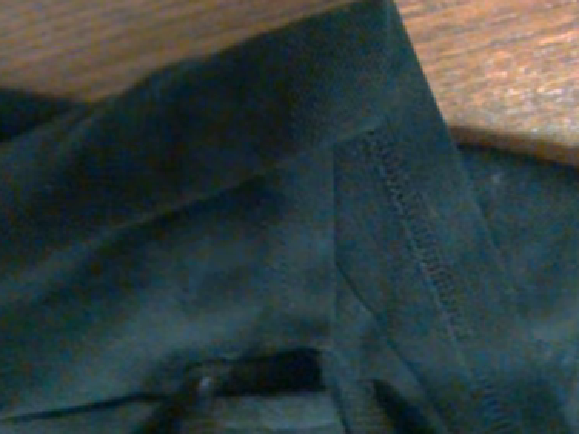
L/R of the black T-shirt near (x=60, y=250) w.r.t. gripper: left
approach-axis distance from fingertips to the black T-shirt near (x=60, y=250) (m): 0.062
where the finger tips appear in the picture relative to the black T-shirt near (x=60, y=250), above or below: below
